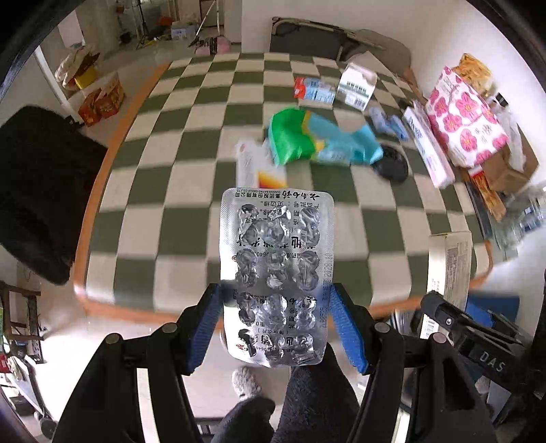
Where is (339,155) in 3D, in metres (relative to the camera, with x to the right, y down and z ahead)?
(0.110, -0.130, 0.326)

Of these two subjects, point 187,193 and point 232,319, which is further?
point 187,193

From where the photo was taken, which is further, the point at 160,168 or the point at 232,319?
the point at 160,168

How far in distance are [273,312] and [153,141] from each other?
387 millimetres

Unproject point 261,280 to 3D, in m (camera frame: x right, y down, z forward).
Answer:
(-0.007, 0.025, 0.104)

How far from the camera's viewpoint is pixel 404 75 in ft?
2.530

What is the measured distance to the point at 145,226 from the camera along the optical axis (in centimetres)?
27.1

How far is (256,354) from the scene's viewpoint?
0.106 meters

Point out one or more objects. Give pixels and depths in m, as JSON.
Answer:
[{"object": "checkered table", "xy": [177, 211], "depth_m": 0.284}, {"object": "empty blister pack", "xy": [277, 276], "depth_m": 0.104}]

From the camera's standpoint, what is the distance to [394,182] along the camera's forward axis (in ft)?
1.123

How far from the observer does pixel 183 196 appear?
0.292 meters

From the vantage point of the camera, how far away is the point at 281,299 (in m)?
0.104

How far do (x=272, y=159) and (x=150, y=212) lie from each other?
0.212m

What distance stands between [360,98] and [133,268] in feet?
1.843

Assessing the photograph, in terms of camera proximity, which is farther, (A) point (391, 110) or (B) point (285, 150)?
(A) point (391, 110)

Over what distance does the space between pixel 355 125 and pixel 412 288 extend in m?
0.343

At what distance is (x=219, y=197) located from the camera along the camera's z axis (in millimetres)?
297

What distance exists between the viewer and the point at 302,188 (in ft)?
1.032
